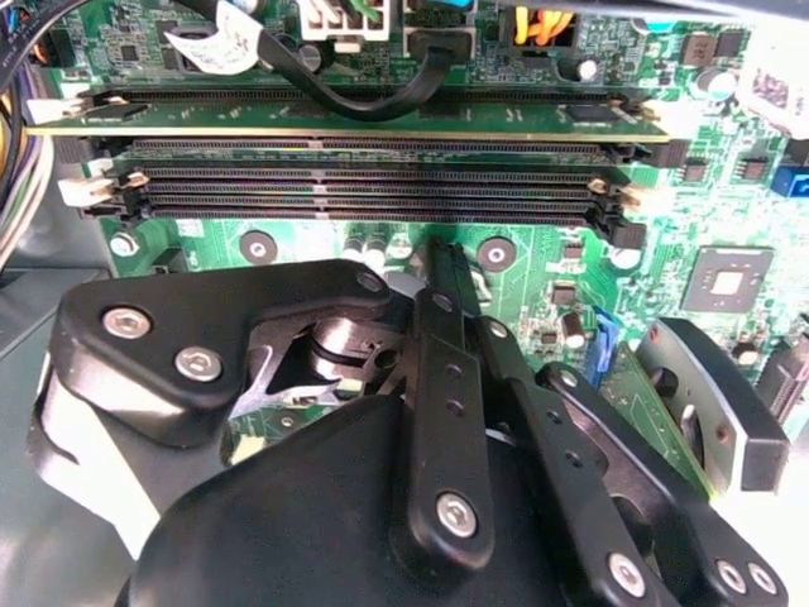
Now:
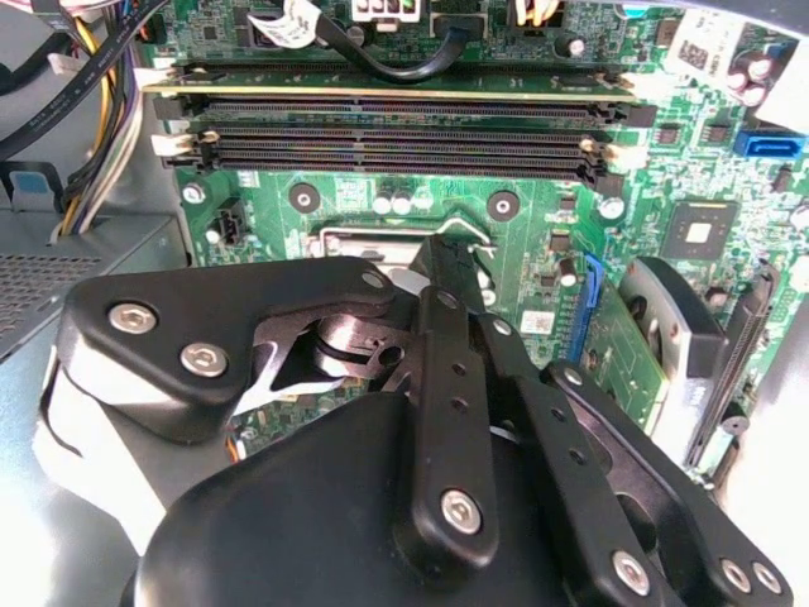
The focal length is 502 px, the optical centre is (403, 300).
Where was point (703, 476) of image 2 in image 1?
hidden
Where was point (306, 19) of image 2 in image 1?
[245, 37]
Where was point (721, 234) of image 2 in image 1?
[753, 284]
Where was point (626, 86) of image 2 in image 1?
[651, 118]
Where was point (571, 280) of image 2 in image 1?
[579, 341]
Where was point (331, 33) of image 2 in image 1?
[276, 55]
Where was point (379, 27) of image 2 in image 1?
[338, 47]
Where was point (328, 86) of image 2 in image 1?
[275, 124]
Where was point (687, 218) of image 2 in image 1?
[713, 266]
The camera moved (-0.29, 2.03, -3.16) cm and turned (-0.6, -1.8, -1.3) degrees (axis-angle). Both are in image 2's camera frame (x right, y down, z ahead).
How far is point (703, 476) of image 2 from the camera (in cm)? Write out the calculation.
In image 1: hidden, so can't triangulate
Depth by eye ~ 25.2 cm
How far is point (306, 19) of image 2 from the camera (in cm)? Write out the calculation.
In image 1: (245, 37)
Lens distortion: small
Corrected for the turn = (245, 37) rotated by (0.6, 1.8, 1.3) degrees = (267, 29)
Parallax in x = 267 - 306 = -39 px
Pixels from centre = 267 - 403 = -136 px
Depth = (focal length * move right - pixels from centre * move ahead) / parallax = (502 * (-0.29) - (-136) * (-3.16)) / (-39) = (-145.58 - 429.76) / (-39) = -575.34 / (-39) = 14.8 cm
